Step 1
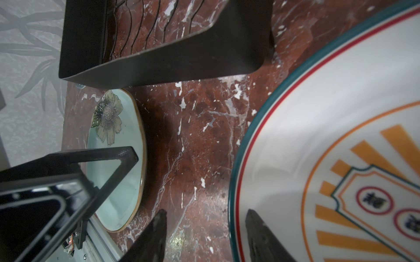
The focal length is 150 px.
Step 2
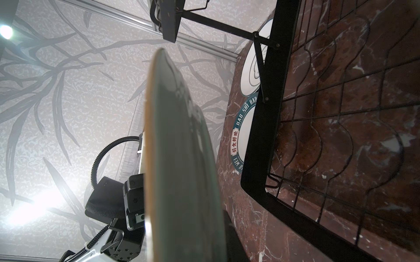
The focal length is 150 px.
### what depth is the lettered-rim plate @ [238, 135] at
about 46.8 cm

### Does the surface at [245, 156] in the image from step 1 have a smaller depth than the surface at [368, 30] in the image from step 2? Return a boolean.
true

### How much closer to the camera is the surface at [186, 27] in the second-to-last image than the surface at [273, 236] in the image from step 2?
8.7 cm

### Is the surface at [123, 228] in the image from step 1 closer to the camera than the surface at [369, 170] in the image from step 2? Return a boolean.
false

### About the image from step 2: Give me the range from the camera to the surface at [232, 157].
about 46.1 cm

